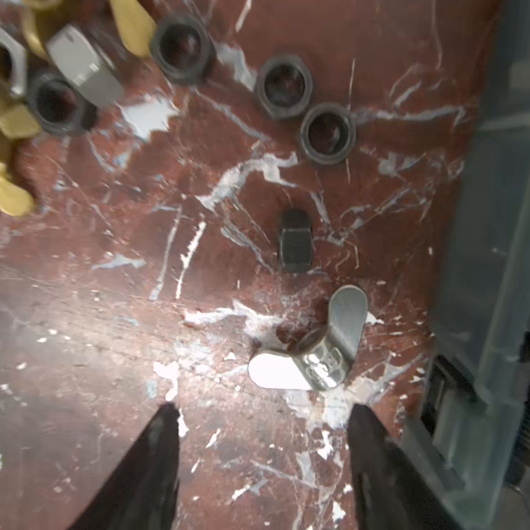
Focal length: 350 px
Sweeping the dark nut seen at (284, 82) farther from the grey hex nut seen at (82, 63): fingers go on which side of the dark nut seen at (284, 82), right or left, in the camera view? Left
The arm must reach the dark nut seen at (284, 82), starting from the grey hex nut seen at (82, 63); which direction across the image is that, right or left? Right
